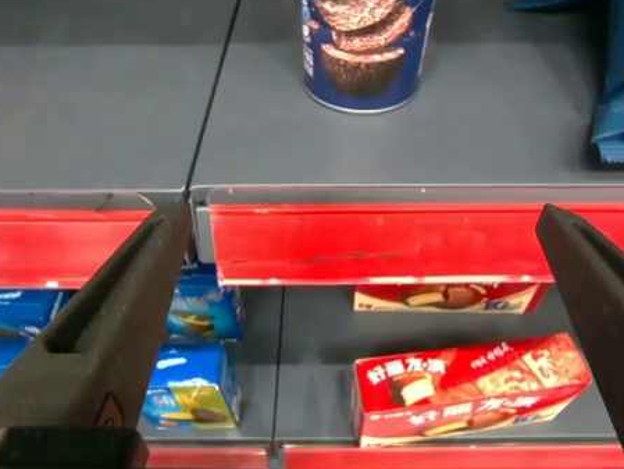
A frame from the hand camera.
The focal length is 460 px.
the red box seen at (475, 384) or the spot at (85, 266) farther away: red box seen at (475, 384)
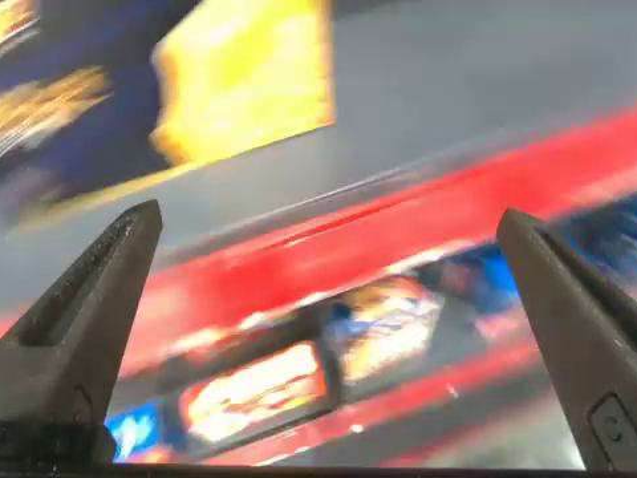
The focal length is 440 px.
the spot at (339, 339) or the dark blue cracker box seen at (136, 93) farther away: spot at (339, 339)
